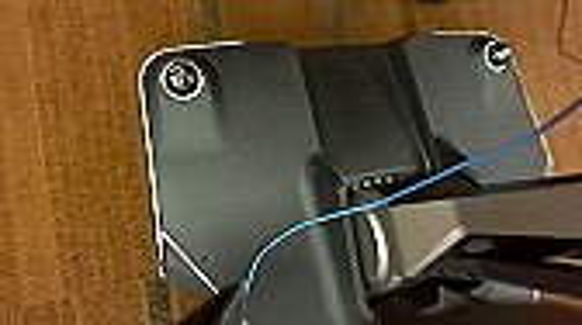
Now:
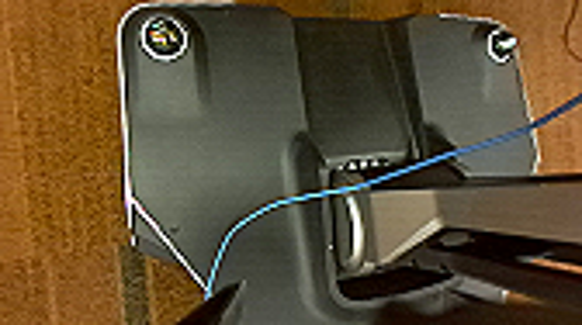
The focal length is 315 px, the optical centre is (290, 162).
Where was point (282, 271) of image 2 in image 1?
[310, 292]
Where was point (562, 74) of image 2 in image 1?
[562, 75]
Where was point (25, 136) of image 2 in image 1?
[53, 181]
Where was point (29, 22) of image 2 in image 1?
[53, 75]
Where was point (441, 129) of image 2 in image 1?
[450, 140]
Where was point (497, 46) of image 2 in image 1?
[493, 57]
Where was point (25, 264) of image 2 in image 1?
[56, 306]
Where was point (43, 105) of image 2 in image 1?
[67, 150]
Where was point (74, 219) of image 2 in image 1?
[100, 257]
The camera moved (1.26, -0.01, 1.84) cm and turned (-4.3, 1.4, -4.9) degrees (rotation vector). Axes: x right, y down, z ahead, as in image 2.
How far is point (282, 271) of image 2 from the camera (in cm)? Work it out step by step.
In image 1: (310, 292)
Lens distortion: small
Corrected for the turn = (310, 292) rotated by (4.3, -1.4, 4.9) degrees = (292, 266)
Disparity in x = 292 - 282 = 10 px
Pixels from centre = 292 - 290 = 2 px
Depth = (focal length * move right - pixels from centre * move ahead) / disparity = (315 * 1.26 - 2 * 1.84) / 10 = (396.9 - 3.68) / 10 = 393.22 / 10 = 39.3 cm
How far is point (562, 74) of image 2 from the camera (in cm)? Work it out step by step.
In image 1: (562, 75)
Lens distortion: small
Corrected for the turn = (562, 75) rotated by (4.3, -1.4, 4.9) degrees = (562, 75)
Disparity in y = 75 - 74 = 1 px, too small to triangulate
Depth: about 99.8 cm
